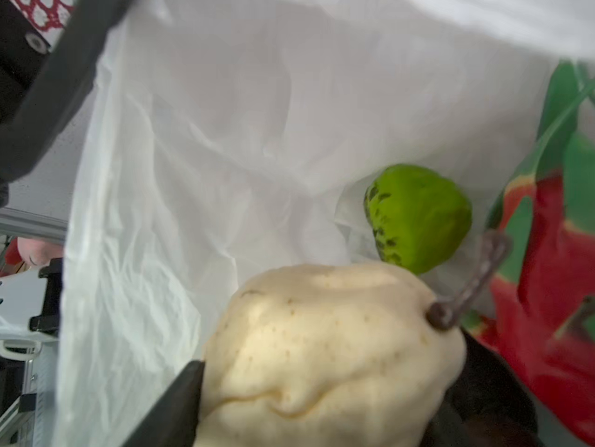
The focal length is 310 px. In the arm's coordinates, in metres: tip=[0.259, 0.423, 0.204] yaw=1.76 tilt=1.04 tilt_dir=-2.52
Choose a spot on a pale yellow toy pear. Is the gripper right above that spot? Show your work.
Pale yellow toy pear: pixel (318, 317)
Where the gripper would land: (299, 380)
Offset right in the picture ≈ 0.022 m
Offset up in the picture ≈ 0.013 m
Picture right, in the arm's axes = (cos(yaw), sin(yaw)) = (cos(1.76), sin(1.76)) = (-0.188, 0.982)
Picture up, in the arm's axes = (-sin(yaw), cos(yaw)) = (-0.982, -0.188)
Move = offset right * picture right + offset up * picture up = 0.022 * (-0.188, 0.982) + 0.013 * (-0.982, -0.188) = (-0.017, 0.019) m
Target = tip + move = (0.259, 0.423) + (-0.017, 0.019) = (0.242, 0.442) m
Length of the move = sqrt((-0.017)^2 + 0.019^2) = 0.025 m
Lined up (within 0.02 m)? 0.025 >= 0.02, so no
